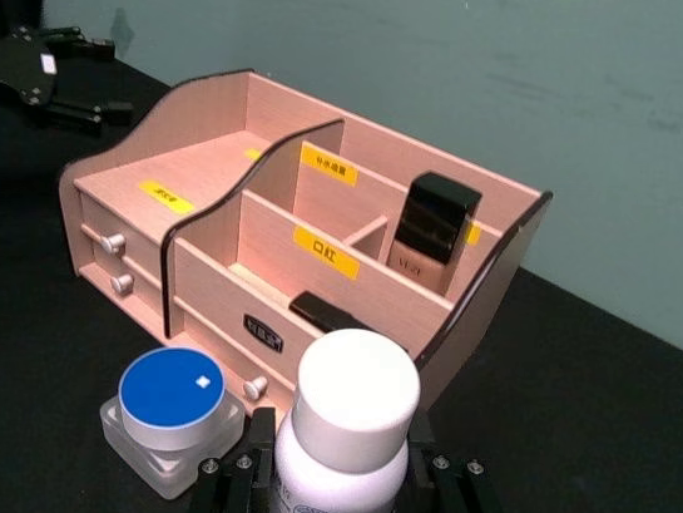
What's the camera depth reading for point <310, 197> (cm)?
37.7
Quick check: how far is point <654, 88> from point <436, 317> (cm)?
29.2
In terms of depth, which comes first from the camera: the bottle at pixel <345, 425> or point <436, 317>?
bottle at pixel <345, 425>
